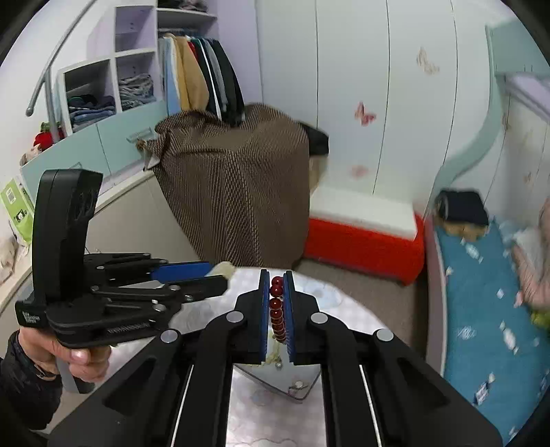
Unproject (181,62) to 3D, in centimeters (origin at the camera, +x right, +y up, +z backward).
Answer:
(-44.6, 77.3, -72.3)

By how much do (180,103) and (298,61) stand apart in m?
0.69

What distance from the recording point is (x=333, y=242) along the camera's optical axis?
1.12 metres

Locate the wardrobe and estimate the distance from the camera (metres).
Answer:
[193,79], 0.796 metres

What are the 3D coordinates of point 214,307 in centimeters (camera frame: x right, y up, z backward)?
(-10.8, -14.9, -34.7)

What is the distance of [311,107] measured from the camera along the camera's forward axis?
3.575ft

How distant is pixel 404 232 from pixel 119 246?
1326mm

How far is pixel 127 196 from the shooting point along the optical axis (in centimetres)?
69.5

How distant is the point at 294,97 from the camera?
109.1 centimetres

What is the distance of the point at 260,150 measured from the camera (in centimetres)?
68.2

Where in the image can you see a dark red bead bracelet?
[277, 309]

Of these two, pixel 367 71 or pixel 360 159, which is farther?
pixel 360 159

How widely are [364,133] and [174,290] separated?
4.003ft

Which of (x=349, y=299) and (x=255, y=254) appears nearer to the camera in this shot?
(x=349, y=299)

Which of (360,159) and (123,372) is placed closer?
(123,372)

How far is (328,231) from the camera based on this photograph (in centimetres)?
110.1

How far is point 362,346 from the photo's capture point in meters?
0.07

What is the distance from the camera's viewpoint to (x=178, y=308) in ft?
0.40

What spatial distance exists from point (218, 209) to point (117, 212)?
1.381 feet
